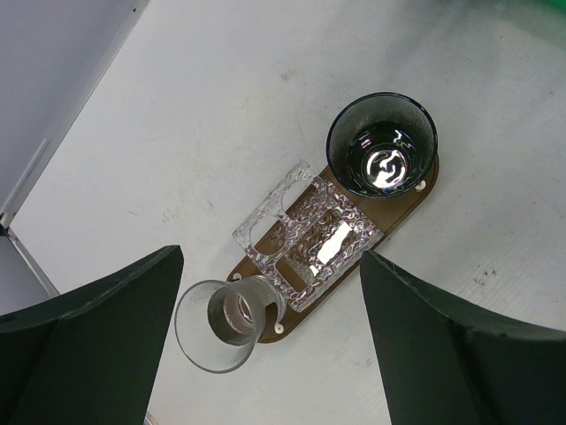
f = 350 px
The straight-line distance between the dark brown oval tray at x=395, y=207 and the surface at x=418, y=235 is 46 millimetres.
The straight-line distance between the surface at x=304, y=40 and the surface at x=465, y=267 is 327 millimetres.
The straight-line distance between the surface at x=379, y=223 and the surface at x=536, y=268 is 158 millimetres.
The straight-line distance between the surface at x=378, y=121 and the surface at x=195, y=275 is 309 millimetres.
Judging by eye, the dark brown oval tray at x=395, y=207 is 365 millimetres from the camera.
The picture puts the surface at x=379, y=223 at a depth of 371 millimetres.
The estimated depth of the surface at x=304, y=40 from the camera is 432 millimetres.
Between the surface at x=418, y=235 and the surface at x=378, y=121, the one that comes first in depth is the surface at x=378, y=121.
